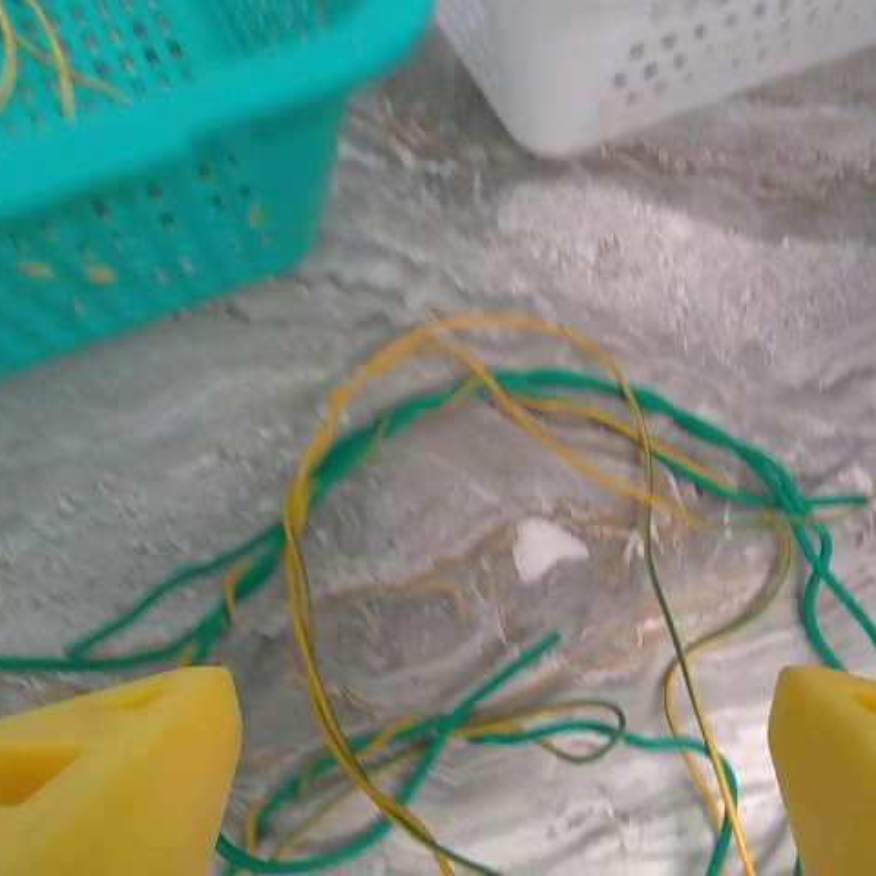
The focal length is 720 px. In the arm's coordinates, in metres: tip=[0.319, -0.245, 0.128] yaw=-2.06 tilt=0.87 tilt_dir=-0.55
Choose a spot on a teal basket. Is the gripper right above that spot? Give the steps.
Teal basket: at (55, 232)
Where the gripper would land: (472, 732)
Error right in the picture ≈ -0.094 m
Error up in the picture ≈ 0.096 m
Picture right, in the arm's axes = (cos(yaw), sin(yaw)) = (cos(-2.06), sin(-2.06)) = (-0.470, -0.883)
Picture up, in the arm's axes = (-sin(yaw), cos(yaw)) = (0.883, -0.470)
Move = error right × picture right + error up × picture up = -0.094 × (-0.470, -0.883) + 0.096 × (0.883, -0.470) = (0.129, 0.038) m
New position = tip + move = (0.319, -0.245) + (0.129, 0.038) = (0.448, -0.207) m
Distance to move = √(0.129² + 0.038²) = 0.134 m
Lined up (within 0.02 m)? 0.134 ≥ 0.02, so no
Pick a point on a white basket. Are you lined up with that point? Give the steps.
White basket: at (575, 73)
Where the gripper would land: (472, 732)
Error right in the picture ≈ 0.024 m
Error up in the picture ≈ 0.172 m
Picture right, in the arm's axes = (cos(yaw), sin(yaw)) = (cos(-2.06), sin(-2.06)) = (-0.470, -0.883)
Picture up, in the arm's axes = (-sin(yaw), cos(yaw)) = (0.883, -0.470)
Move = error right × picture right + error up × picture up = 0.024 × (-0.470, -0.883) + 0.172 × (0.883, -0.470) = (0.141, -0.102) m
New position = tip + move = (0.319, -0.245) + (0.141, -0.102) = (0.460, -0.347) m
Distance to move = √(0.141² + (-0.102)²) = 0.174 m
Lined up (within 0.02 m)? 0.174 ≥ 0.02, so no
